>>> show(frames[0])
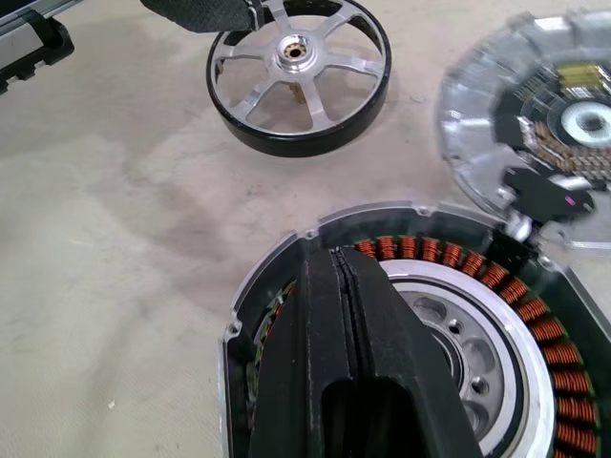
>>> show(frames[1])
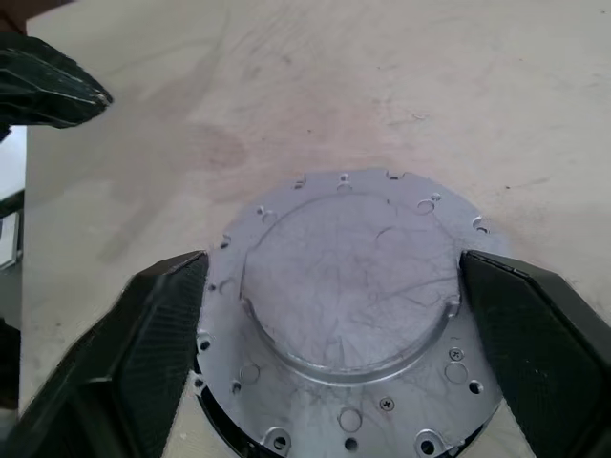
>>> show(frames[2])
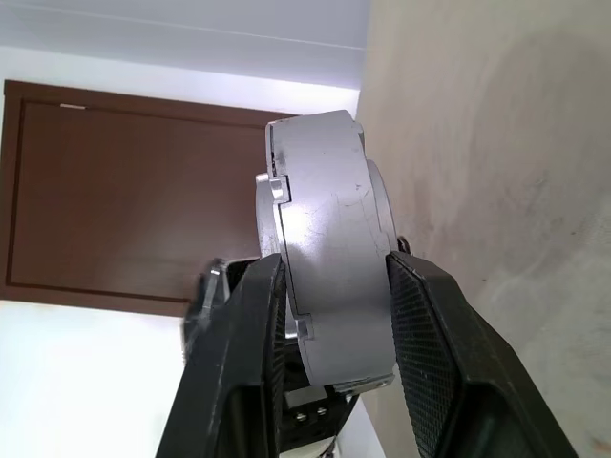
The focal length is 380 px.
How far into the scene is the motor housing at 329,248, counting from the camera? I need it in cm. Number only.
9.7
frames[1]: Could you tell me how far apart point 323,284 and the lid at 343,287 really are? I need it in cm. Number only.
0.5
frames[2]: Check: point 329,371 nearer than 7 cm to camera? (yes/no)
no
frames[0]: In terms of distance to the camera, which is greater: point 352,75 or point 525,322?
point 352,75
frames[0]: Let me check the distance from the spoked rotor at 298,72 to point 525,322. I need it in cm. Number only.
12.4
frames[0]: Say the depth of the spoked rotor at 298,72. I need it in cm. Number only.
15.9
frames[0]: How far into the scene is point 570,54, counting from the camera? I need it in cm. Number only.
12.5
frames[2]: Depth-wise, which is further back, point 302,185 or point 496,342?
point 302,185
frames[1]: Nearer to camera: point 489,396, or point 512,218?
point 489,396
